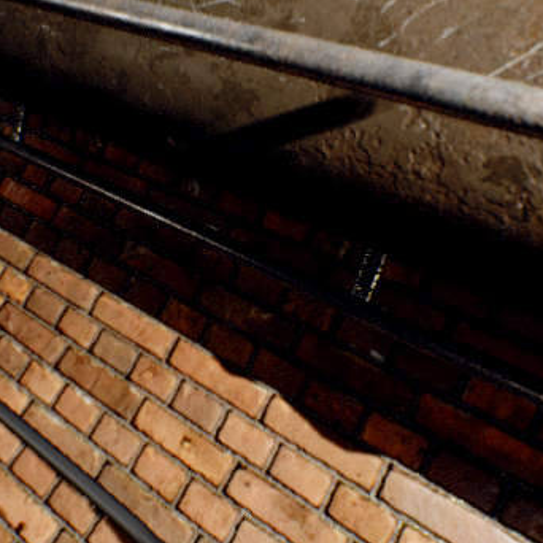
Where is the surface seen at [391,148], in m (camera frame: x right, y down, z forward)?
(0.15, -0.16, 0.67)

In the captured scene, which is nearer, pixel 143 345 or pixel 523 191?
pixel 523 191

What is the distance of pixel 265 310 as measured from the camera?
4.56 feet

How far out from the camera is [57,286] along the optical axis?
1604 mm

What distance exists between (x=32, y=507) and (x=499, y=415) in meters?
1.18

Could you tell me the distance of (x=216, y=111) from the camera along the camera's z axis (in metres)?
0.78

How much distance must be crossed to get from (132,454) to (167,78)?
100 cm

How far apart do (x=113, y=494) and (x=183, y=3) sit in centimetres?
115

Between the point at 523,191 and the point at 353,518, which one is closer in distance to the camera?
the point at 523,191

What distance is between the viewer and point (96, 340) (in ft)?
4.97

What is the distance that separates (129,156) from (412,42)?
3.84 ft

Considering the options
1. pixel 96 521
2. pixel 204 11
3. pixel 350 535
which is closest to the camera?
pixel 204 11

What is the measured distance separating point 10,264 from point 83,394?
1.85 feet

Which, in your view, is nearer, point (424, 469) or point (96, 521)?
point (424, 469)

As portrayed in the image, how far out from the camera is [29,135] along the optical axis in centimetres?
178

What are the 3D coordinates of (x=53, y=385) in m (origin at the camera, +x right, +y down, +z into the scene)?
(-0.65, 0.33, 1.49)

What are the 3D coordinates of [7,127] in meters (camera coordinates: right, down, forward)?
(-1.02, -0.55, 1.82)

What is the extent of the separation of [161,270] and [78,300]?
297 mm

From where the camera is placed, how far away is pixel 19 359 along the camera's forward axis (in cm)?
154

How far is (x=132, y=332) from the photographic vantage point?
149 cm

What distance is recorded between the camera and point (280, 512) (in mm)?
1254

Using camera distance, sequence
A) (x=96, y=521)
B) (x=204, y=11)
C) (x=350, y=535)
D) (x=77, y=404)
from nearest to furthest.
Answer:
1. (x=204, y=11)
2. (x=350, y=535)
3. (x=96, y=521)
4. (x=77, y=404)

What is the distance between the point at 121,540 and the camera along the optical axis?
4.23 ft
